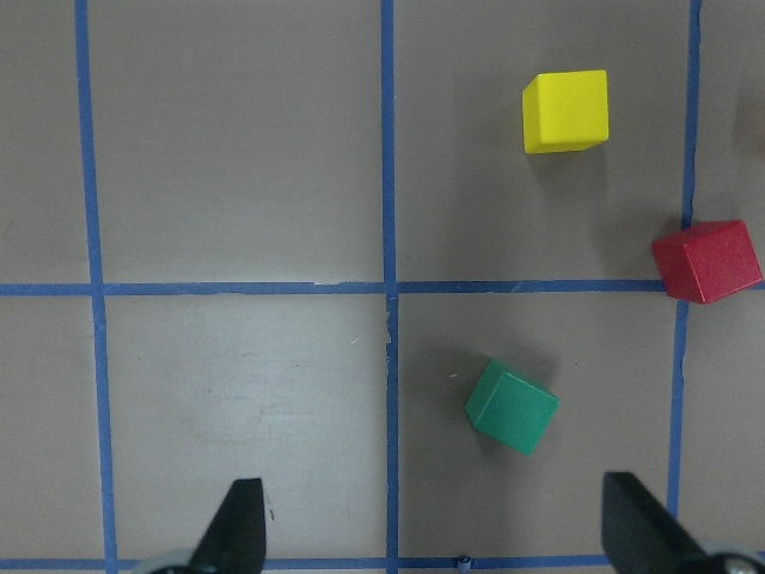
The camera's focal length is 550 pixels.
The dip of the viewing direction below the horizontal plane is 85 deg.
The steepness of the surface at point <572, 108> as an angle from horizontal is 1 deg.
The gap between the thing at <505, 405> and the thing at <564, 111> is 6.3 inches.
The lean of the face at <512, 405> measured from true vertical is 89 deg.
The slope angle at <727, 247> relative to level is 1 deg.
